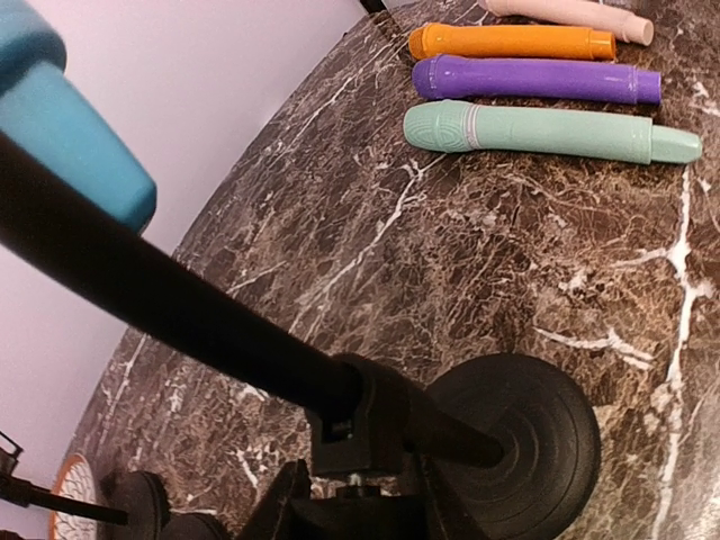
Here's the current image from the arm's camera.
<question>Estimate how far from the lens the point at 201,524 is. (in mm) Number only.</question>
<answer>247</answer>
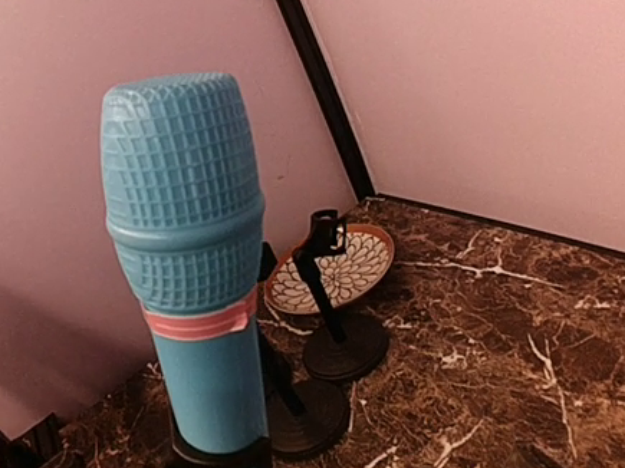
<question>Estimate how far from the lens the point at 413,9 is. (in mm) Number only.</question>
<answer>638</answer>
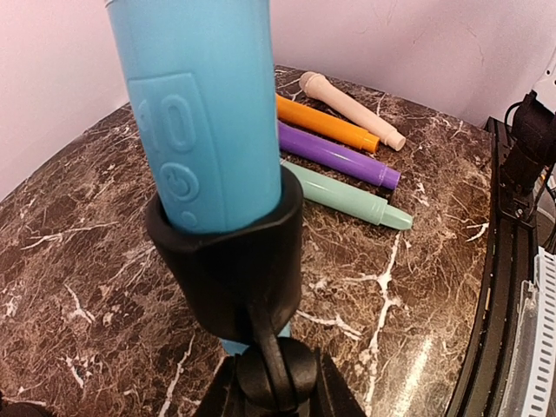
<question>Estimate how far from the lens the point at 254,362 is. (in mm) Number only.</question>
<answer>76</answer>
